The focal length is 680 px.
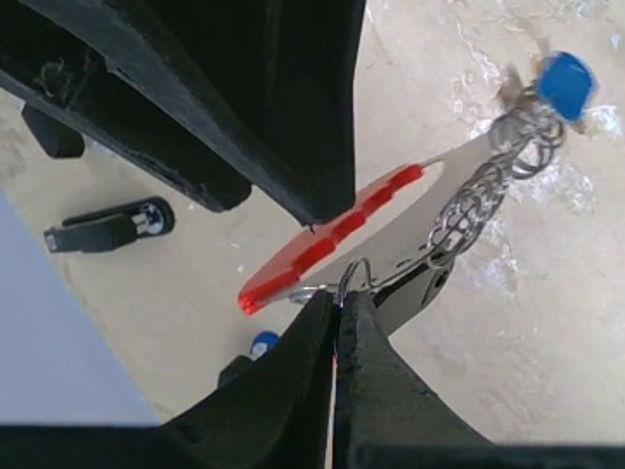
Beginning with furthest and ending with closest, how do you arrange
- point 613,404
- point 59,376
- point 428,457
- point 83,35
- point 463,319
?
point 59,376, point 463,319, point 613,404, point 83,35, point 428,457

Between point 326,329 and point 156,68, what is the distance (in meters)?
0.05

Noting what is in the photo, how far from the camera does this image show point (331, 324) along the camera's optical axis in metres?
0.12

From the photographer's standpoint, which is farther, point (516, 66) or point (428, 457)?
point (516, 66)

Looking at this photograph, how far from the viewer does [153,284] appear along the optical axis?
68.0 centimetres

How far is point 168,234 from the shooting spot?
2.115 feet

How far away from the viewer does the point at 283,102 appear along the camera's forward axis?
12.1 centimetres

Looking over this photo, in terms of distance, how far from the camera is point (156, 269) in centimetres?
67.0

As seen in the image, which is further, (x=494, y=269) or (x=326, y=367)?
(x=494, y=269)

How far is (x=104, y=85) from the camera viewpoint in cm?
12.7

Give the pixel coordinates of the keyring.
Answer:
(357,282)

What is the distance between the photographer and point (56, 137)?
0.60m

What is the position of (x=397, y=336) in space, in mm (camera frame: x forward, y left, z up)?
(540, -68, -81)

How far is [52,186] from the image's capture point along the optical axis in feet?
2.35

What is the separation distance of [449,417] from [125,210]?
607mm

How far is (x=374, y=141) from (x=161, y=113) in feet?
1.21

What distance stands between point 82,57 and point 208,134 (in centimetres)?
3.1

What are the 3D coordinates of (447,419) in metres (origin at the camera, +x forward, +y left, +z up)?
(0.078, -0.016, -0.021)
